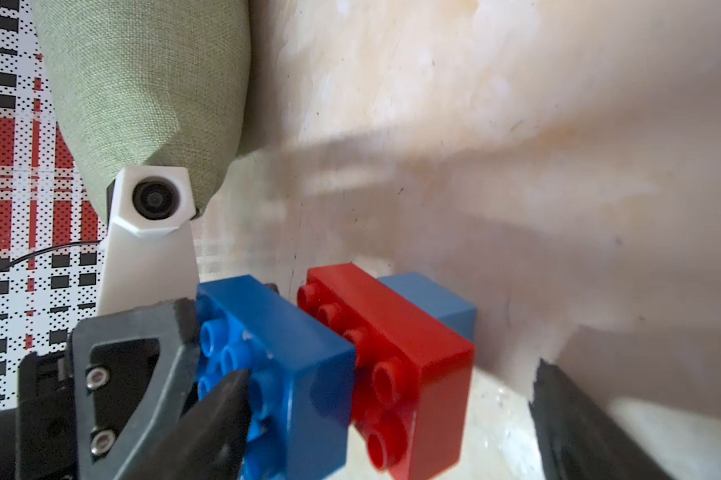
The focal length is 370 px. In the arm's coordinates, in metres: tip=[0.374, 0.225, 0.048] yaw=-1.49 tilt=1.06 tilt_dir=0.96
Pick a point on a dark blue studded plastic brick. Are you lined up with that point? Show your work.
Dark blue studded plastic brick: pixel (278, 365)
Spot straight below the gripper: (390, 398)
Error right in the picture ≈ -0.003 m
Error up in the picture ≈ 0.011 m
Picture right, in the arm's axes = (cos(yaw), sin(yaw)) = (cos(-1.49), sin(-1.49)) = (0.081, -0.997)
Picture up, in the arm's axes = (-sin(yaw), cos(yaw)) = (0.997, 0.081)
Move = error right × picture right + error up × picture up = -0.003 × (0.081, -0.997) + 0.011 × (0.997, 0.081) = (0.011, 0.004) m
Goal = tip + move = (0.374, 0.225) + (0.011, 0.004) = (0.385, 0.229) m
Distance to move = √(0.011² + 0.004²) = 0.012 m
Lined up (within 0.02 m)? 0.012 < 0.02, so yes
